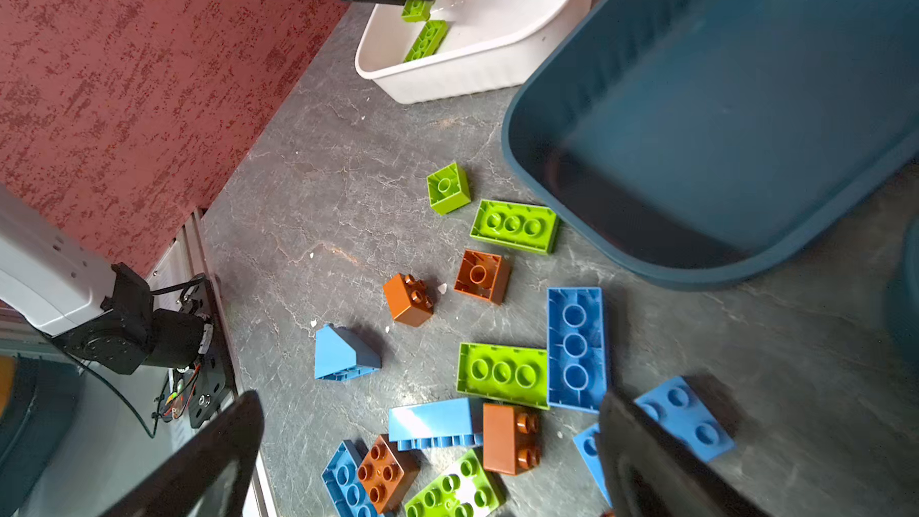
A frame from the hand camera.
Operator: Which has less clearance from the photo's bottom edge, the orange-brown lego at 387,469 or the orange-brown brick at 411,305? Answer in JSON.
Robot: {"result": "the orange-brown lego"}
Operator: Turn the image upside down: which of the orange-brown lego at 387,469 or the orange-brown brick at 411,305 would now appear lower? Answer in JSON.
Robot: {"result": "the orange-brown brick"}
